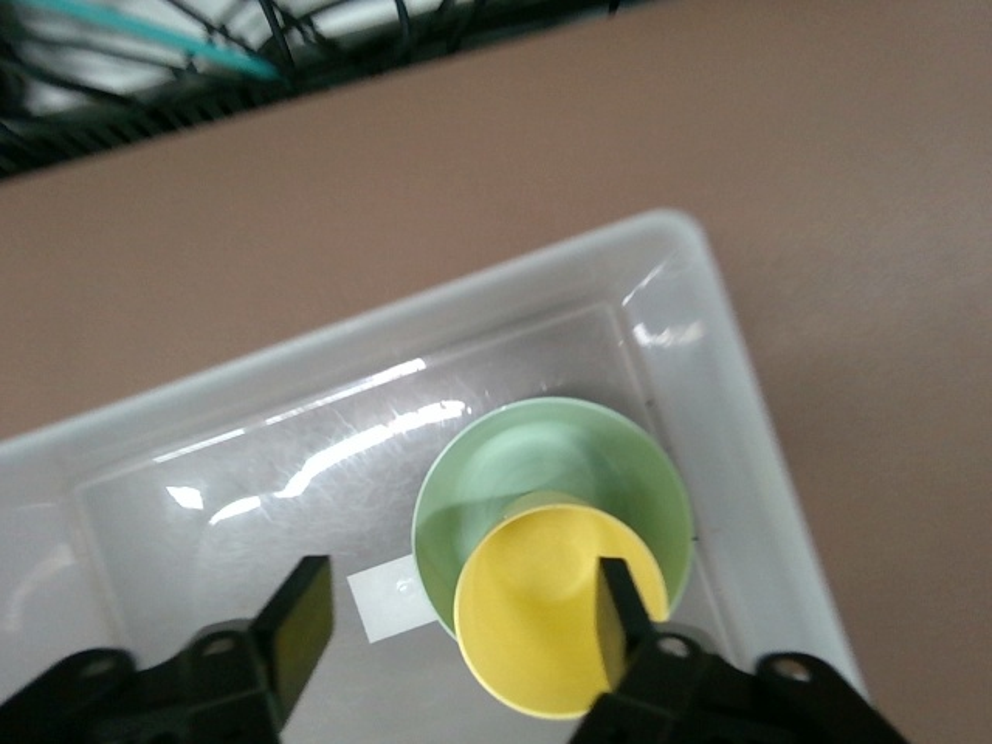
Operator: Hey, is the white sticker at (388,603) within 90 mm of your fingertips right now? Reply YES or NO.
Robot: NO
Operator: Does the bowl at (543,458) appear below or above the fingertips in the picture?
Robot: Above
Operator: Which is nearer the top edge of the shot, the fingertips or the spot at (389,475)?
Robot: The spot at (389,475)
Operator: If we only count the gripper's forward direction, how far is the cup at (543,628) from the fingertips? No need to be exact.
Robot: About 8 cm
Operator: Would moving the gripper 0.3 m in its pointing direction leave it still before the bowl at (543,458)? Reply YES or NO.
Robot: NO
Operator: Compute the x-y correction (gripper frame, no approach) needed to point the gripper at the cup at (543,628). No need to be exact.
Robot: 3 cm to the right; 5 cm down
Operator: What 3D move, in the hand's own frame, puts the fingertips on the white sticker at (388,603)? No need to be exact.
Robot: 5 cm to the left; 6 cm down; 13 cm forward
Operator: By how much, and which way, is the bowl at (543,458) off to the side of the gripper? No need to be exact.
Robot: 3 cm to the right
